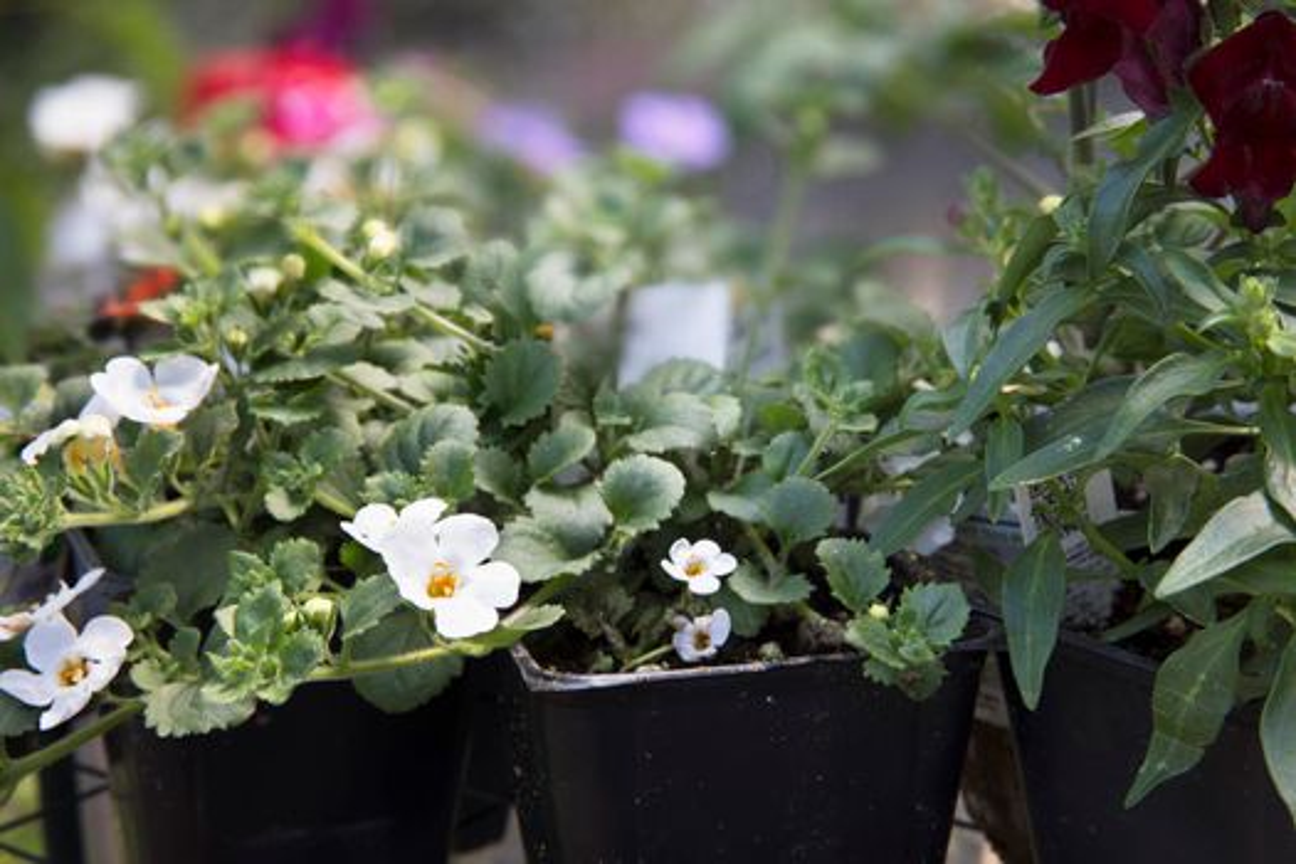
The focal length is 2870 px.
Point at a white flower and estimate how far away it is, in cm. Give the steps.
Position in the image: (443, 564)
Edge pixels: (366, 509), (502, 608)
Apparent size = sqrt((502 - 366)**2 + (608 - 509)**2) = 168 px
Physical size ~ 3.0 cm
Distance from the camera = focal length * physical size / apparent size = 2870 * 3.0 / 168 = 51.2 cm
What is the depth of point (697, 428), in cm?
56.2
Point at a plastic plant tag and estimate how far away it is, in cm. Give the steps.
Position in the image: (675, 327)
Edge pixels: (623, 349), (729, 302)
Apparent size = sqrt((729 - 623)**2 + (349 - 302)**2) = 116 px
Physical size ~ 2.7 cm
Distance from the camera = focal length * physical size / apparent size = 2870 * 2.7 / 116 = 66.8 cm
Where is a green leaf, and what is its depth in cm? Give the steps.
Position in the image: (1191, 704)
Edge pixels: (1131, 805), (1235, 615)
Apparent size = sqrt((1235 - 1131)**2 + (805 - 615)**2) = 217 px
Physical size ~ 3.8 cm
Distance from the camera = focal length * physical size / apparent size = 2870 * 3.8 / 217 = 50.3 cm
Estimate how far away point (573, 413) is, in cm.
57.6
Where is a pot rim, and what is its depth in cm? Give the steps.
Position in the image: (726, 670)
Edge pixels: (524, 680), (998, 635)
Apparent size = sqrt((998 - 524)**2 + (680 - 635)**2) = 476 px
Physical size ~ 8.6 cm
Distance from the camera = focal length * physical size / apparent size = 2870 * 8.6 / 476 = 51.9 cm
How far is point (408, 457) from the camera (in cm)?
55.4
